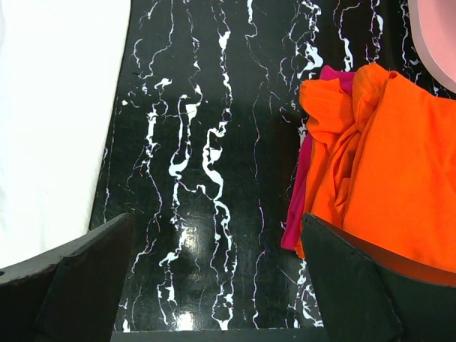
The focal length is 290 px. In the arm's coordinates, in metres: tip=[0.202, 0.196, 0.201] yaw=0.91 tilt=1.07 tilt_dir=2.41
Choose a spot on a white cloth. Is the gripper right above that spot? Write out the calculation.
White cloth: pixel (49, 54)
Spot straight below the gripper: (197, 233)
Gap right in the picture ~ -0.168 m
Gap up in the picture ~ 0.198 m
Picture right, in the arm's axes = (cos(yaw), sin(yaw)) = (cos(0.91), sin(0.91)) = (0.614, 0.790)
Picture up, in the arm's axes = (-sin(yaw), cos(yaw)) = (-0.790, 0.614)
Move = gap right * picture right + gap up * picture up = -0.168 * (0.614, 0.790) + 0.198 * (-0.790, 0.614) = (-0.260, -0.011) m
New position = tip + move = (0.202, 0.196) + (-0.260, -0.011) = (-0.058, 0.185) m
Distance to move = sqrt((-0.260)**2 + (-0.011)**2) = 0.260 m
Lined up (within 0.02 m)? 0.260 >= 0.02, so no
